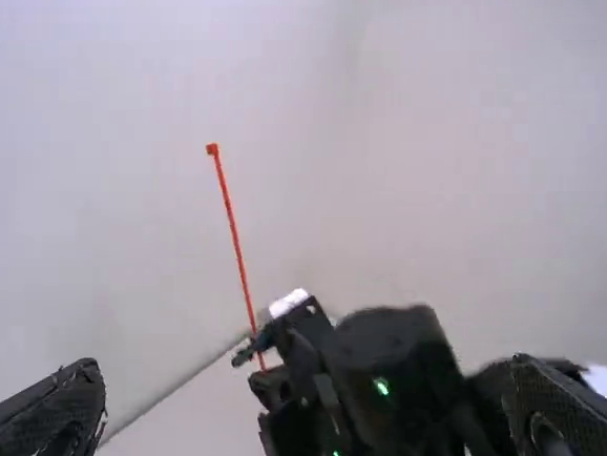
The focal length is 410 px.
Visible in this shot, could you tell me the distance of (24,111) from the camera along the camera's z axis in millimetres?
380

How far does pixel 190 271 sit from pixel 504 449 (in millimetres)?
551

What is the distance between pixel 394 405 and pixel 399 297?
0.834 metres

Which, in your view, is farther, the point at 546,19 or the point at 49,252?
the point at 546,19

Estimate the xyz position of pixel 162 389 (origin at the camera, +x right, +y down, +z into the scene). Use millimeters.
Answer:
(-250, 285, 719)

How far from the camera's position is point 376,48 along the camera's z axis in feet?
2.973

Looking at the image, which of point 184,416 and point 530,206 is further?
point 530,206

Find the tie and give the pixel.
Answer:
[236,246]

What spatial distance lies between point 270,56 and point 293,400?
0.546 m

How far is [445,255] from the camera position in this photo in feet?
3.078

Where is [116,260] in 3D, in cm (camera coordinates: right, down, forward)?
(-24.6, 4.2, 53.4)

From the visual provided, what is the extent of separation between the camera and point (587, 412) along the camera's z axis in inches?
2.65

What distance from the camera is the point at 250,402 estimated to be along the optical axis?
0.758m

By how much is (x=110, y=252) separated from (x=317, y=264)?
2.130 ft

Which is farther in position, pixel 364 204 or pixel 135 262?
pixel 364 204

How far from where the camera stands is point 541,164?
810 mm

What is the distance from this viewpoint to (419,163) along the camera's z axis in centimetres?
92.0

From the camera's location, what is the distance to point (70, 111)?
418mm
